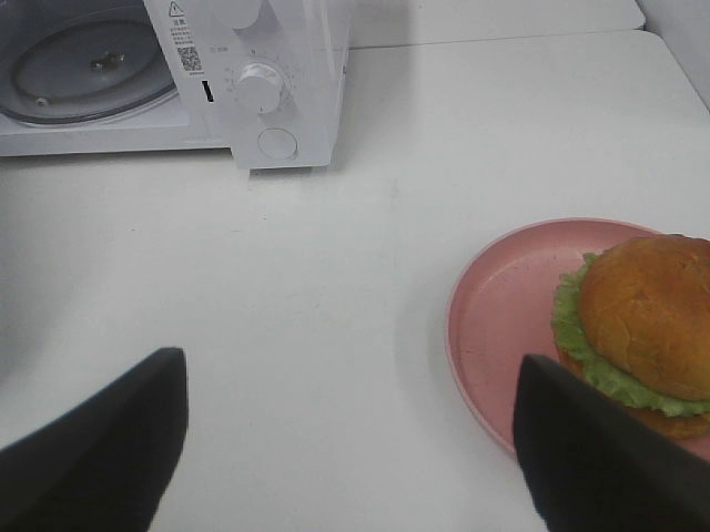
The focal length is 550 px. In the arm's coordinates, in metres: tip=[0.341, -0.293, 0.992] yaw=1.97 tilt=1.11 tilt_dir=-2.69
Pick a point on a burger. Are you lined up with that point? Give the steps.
Burger: at (646, 321)
Spot straight below the gripper: below the image
Gap right in the image ≈ 0.142 m
Gap up in the image ≈ 0.107 m
Image right, in the arm's axes = (cos(yaw), sin(yaw)) = (cos(1.97), sin(1.97)) = (-0.389, 0.921)
Image up, in the arm's axes = (-sin(yaw), cos(yaw)) = (-0.921, -0.389)
Move = gap right · image right + gap up · image up = 0.142 · (-0.389, 0.921) + 0.107 · (-0.921, -0.389) = (-0.154, 0.089) m
New position = tip + move = (0.341, -0.293) + (-0.154, 0.089) = (0.187, -0.204) m
Length of the move = √((-0.154)² + 0.089²) = 0.178 m
Lined up (within 0.02 m)? 0.178 ≥ 0.02, so no
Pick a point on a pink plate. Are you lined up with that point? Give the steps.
Pink plate: at (505, 321)
Spot straight below the gripper: below the image
Gap right in the image ≈ 0.091 m
Gap up in the image ≈ 0.166 m
Image right, in the arm's axes = (cos(yaw), sin(yaw)) = (cos(1.97), sin(1.97)) = (-0.389, 0.921)
Image up, in the arm's axes = (-sin(yaw), cos(yaw)) = (-0.921, -0.389)
Move = gap right · image right + gap up · image up = 0.091 · (-0.389, 0.921) + 0.166 · (-0.921, -0.389) = (-0.188, 0.019) m
New position = tip + move = (0.341, -0.293) + (-0.188, 0.019) = (0.153, -0.274) m
Length of the move = √((-0.188)² + 0.019²) = 0.189 m
Lined up (within 0.02 m)? 0.189 ≥ 0.02, so no
